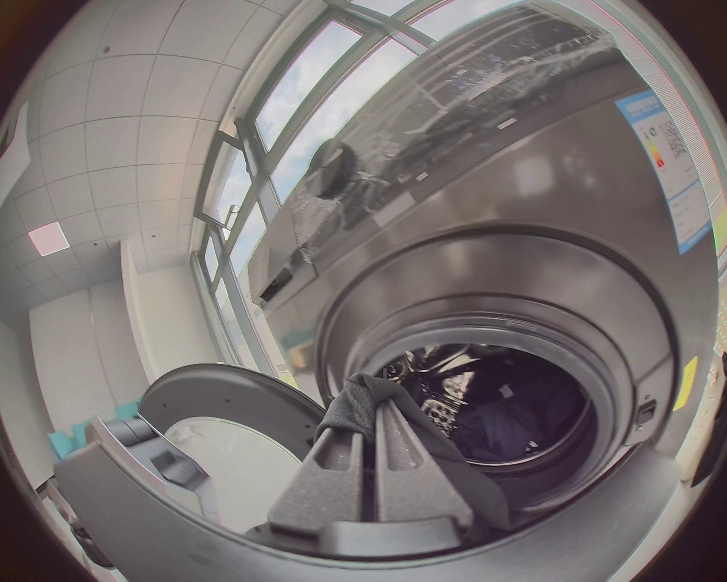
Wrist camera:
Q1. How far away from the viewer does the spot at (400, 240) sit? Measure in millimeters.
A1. 155

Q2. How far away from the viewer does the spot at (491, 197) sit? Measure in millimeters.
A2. 108

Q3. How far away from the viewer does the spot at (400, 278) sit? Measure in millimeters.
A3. 174

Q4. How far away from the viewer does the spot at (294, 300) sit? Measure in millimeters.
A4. 267

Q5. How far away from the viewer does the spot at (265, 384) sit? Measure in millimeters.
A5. 259

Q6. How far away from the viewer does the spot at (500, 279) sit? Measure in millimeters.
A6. 125

